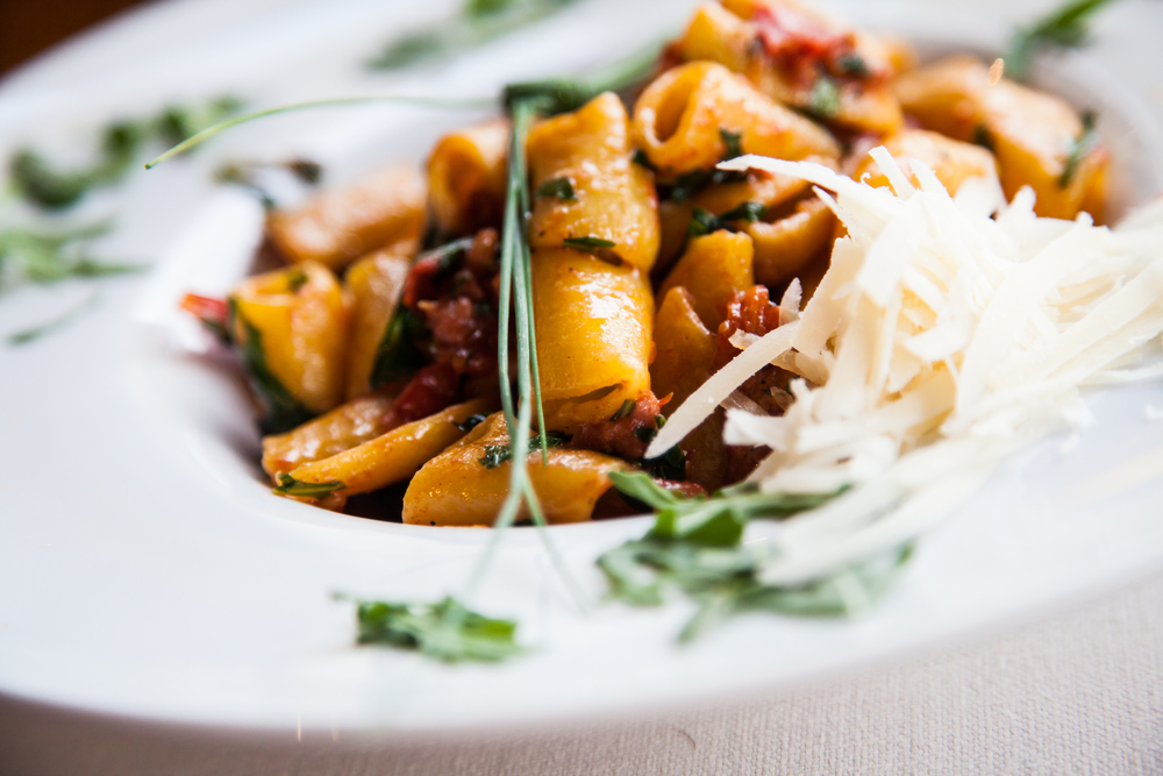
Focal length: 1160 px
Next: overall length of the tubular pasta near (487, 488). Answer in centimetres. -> roughly 3.7 cm
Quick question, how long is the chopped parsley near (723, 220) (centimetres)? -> roughly 1.5 cm
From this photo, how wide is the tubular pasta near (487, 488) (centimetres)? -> roughly 1.8 cm
